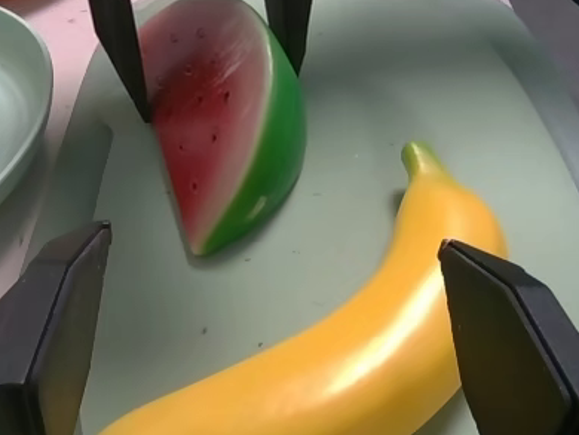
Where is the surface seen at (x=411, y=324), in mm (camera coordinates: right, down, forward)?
(32, 28, 159)

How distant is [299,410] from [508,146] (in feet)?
0.531

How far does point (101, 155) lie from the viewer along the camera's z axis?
0.243 metres

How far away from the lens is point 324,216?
226 mm

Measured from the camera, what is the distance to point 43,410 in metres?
0.079

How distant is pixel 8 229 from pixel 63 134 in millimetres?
56

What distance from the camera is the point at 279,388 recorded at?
0.479 feet

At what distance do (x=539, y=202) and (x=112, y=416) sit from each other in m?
0.173

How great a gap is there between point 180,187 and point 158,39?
0.083 m

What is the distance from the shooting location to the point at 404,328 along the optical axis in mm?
157

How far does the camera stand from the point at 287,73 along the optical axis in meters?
0.229

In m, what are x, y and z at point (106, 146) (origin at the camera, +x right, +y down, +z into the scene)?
(-0.079, -0.031, 0.246)

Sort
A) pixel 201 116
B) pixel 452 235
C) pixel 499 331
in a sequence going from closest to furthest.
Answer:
pixel 499 331 < pixel 452 235 < pixel 201 116

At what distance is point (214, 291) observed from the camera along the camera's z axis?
20.2 cm

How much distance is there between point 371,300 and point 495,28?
0.210m

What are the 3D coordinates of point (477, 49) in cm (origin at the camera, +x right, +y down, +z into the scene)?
(9.3, -8.4, 30.3)

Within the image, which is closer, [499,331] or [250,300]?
[499,331]

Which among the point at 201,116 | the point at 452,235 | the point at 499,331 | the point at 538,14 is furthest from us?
the point at 538,14

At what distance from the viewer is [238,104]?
22.4 centimetres

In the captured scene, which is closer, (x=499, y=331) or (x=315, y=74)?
(x=499, y=331)

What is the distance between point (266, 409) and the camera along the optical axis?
0.143m

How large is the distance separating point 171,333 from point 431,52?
19.5 centimetres

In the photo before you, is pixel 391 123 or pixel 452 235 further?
pixel 391 123
